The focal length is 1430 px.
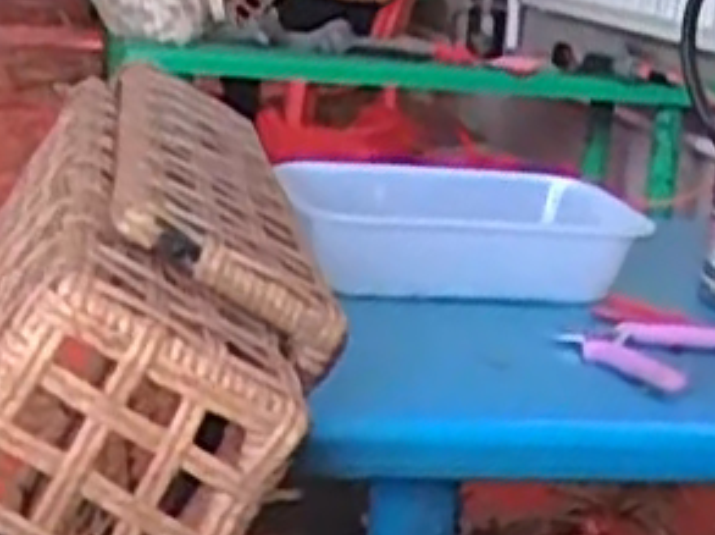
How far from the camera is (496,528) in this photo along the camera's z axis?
5.829 ft

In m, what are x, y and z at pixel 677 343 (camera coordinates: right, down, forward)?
(0.235, 0.056, 1.040)

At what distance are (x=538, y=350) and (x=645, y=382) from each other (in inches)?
4.38

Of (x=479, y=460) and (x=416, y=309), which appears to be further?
(x=416, y=309)

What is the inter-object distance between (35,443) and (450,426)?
330 mm

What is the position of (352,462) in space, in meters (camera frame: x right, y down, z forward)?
(-0.003, 0.114, 0.841)

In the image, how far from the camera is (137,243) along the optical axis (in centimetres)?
71.3

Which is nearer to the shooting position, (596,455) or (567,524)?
(596,455)

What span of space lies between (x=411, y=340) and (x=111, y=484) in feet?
1.503

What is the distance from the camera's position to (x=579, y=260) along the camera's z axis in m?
1.172

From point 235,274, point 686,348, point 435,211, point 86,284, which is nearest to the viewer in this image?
point 86,284

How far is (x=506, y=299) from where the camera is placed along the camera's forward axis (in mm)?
1131

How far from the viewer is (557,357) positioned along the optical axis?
3.373 ft

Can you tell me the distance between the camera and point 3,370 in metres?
0.612

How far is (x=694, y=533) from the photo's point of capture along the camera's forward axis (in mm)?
1828

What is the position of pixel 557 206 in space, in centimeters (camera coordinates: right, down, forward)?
(17.3, -5.3, 122.7)

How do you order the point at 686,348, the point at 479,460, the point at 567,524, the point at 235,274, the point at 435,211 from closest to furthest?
1. the point at 235,274
2. the point at 479,460
3. the point at 686,348
4. the point at 435,211
5. the point at 567,524

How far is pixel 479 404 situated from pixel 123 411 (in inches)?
13.88

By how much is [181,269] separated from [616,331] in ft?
1.345

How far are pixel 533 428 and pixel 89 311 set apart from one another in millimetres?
358

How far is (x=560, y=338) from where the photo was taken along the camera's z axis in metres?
1.068

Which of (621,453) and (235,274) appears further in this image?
(621,453)

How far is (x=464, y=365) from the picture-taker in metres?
1.005
